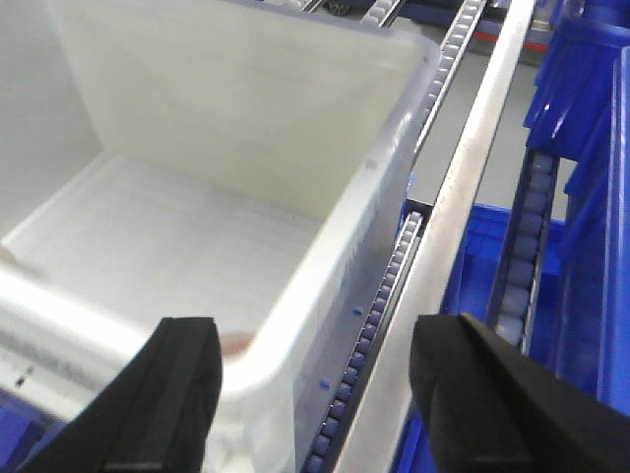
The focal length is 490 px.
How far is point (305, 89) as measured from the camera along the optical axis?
1.365 ft

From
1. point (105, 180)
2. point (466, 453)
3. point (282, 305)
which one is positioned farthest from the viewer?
point (105, 180)

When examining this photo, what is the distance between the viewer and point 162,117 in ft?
1.677

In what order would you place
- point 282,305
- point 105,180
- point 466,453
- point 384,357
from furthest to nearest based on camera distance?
1. point 105,180
2. point 384,357
3. point 282,305
4. point 466,453

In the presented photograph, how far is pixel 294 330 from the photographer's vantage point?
0.216 m

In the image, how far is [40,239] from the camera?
19.58 inches

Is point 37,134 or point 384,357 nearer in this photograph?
point 384,357

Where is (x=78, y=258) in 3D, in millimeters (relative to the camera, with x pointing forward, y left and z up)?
(482, 232, -38)

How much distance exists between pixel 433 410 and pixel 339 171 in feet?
1.223

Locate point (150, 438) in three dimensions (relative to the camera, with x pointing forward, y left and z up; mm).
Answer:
(76, 26, -34)

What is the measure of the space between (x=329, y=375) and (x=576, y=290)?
0.227 meters

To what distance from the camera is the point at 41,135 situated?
505 millimetres

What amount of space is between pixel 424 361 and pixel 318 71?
1.093ft

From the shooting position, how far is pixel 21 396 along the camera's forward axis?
0.310 metres

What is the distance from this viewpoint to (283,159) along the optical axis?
48.1 centimetres

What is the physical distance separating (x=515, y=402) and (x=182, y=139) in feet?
1.595

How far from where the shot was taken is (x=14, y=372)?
32.1 centimetres

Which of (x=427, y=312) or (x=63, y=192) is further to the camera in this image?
(x=63, y=192)

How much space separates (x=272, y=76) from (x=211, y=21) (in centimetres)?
6.6

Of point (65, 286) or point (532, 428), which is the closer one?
point (532, 428)

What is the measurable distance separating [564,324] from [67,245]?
47.6cm

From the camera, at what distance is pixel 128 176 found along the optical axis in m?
0.569

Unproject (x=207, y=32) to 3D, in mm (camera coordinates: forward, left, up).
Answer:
(417, 91, 161)
